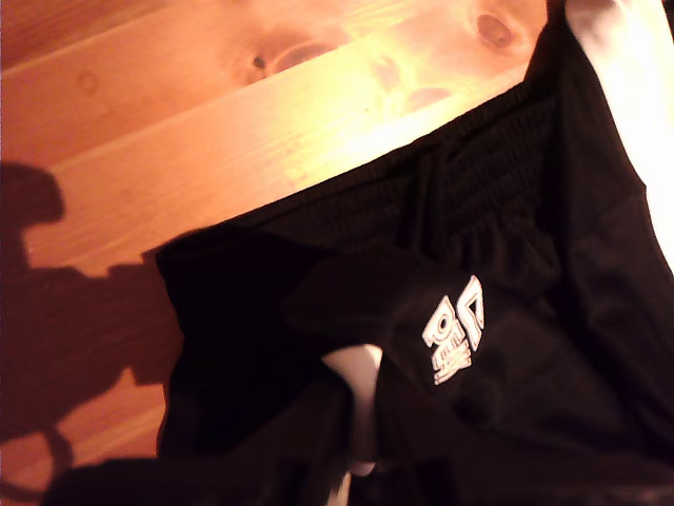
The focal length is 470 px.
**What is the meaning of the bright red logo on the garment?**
The logo is white, not red.

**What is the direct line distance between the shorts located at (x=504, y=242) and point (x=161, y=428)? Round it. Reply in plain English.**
Just about 22 centimeters.

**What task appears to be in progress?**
Apparently handling or folding a garment.

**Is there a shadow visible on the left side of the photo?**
Yes, there is.

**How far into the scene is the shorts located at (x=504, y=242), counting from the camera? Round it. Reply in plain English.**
28 centimeters.

